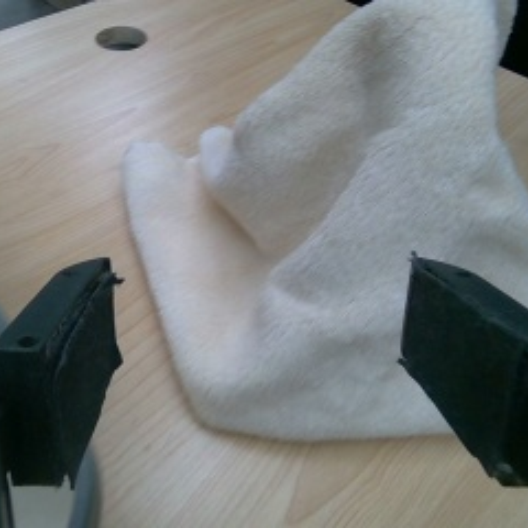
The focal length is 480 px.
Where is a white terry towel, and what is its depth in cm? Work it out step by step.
Location: (271, 196)
Edges: (146, 267), (526, 193)
Apparent size = √((526 - 146)² + (267 - 193)²) = 387 px
True size ≈ 19.5 cm
Distance = focal length · true size / apparent size = 480 · 19.5 / 387 = 24.2 cm
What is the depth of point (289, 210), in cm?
26.0
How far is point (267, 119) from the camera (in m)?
0.244
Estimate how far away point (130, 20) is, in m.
0.481
